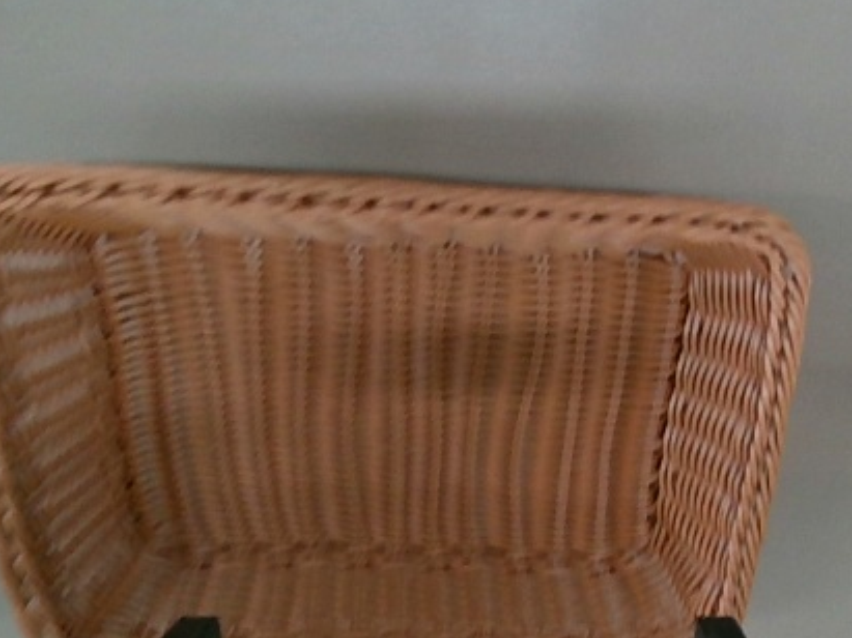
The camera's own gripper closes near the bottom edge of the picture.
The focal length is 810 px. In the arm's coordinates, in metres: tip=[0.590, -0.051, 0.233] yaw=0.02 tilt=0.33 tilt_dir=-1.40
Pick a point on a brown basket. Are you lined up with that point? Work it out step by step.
Brown basket: at (428, 429)
Going straight down, the gripper lands at: (460, 269)
Error right in the picture ≈ -0.020 m
Error up in the picture ≈ -0.085 m
Picture right, in the arm's axes = (cos(yaw), sin(yaw)) = (cos(0.02), sin(0.02)) = (1.000, 0.020)
Picture up, in the arm's axes = (-sin(yaw), cos(yaw)) = (-0.020, 1.000)
Move = error right · picture right + error up · picture up = -0.020 · (1.000, 0.020) + (-0.085) · (-0.020, 1.000) = (-0.018, -0.085) m
New position = tip + move = (0.590, -0.051) + (-0.018, -0.085) = (0.572, -0.136) m
Distance to move = √((-0.018)² + (-0.085)²) = 0.087 m
Lined up (within 0.02 m)? 0.087 ≥ 0.02, so no
